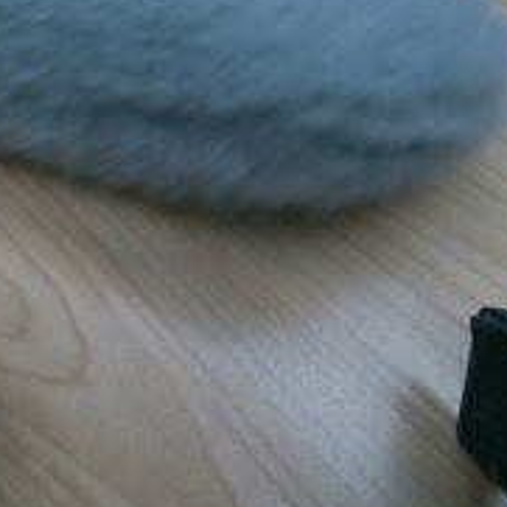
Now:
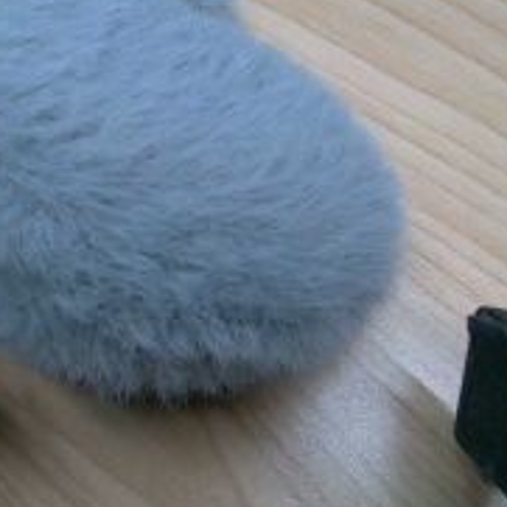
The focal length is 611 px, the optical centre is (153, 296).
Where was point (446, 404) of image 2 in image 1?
[444, 407]
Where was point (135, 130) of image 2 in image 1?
moved
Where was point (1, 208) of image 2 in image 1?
moved
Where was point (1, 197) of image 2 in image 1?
moved
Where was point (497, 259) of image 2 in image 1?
[490, 261]
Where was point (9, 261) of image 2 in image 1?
moved
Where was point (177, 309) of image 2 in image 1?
moved
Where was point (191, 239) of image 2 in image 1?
moved
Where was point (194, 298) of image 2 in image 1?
moved
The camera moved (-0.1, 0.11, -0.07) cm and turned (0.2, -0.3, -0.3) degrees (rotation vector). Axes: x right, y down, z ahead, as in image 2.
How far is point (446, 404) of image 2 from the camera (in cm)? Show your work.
Match in image 1: (444, 407)
Lens distortion: small
Without the rotation = (444, 407) rotated by (-0.2, 0.3, 0.3) degrees = (448, 411)
Shift in y = 411 - 404 = 7 px, too small to triangulate
Estimated depth ≈ 10.2 cm
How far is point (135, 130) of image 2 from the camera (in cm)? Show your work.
Match in image 1: it moved, so can't triangulate
Estimated depth ≈ 9.2 cm
